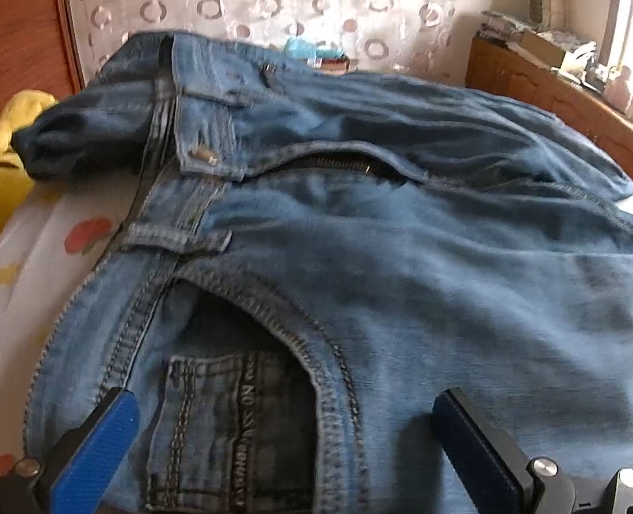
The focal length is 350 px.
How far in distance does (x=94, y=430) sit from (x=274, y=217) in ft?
0.404

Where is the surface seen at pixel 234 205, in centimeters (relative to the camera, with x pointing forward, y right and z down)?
(17.3, -4.1, -2.6)

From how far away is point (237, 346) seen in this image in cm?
12.3

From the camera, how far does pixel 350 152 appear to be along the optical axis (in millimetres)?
214

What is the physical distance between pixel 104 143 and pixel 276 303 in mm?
167

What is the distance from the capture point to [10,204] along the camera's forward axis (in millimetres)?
351

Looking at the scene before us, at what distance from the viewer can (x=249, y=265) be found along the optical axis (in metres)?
0.136

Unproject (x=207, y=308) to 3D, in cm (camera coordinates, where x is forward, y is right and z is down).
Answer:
(13.4, -4.3, 2.0)

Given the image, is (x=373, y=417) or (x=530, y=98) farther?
(x=530, y=98)

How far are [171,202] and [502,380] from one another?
0.172 metres

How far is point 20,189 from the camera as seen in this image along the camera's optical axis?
360 millimetres

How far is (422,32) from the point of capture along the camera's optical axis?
1731 millimetres

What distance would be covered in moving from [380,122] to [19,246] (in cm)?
26.8

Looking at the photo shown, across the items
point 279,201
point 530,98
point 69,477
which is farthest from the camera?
point 530,98

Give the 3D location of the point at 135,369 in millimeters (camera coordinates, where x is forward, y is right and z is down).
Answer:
(114, -67, 41)

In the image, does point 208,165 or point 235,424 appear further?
point 208,165

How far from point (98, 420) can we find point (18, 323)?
0.112 meters

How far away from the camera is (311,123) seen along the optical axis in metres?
0.247

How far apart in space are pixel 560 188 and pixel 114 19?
2159 millimetres

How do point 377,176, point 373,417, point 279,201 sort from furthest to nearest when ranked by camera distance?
point 377,176 → point 279,201 → point 373,417

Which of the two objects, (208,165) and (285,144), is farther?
(285,144)

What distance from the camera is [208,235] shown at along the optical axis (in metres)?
0.148

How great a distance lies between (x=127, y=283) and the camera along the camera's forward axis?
133 mm
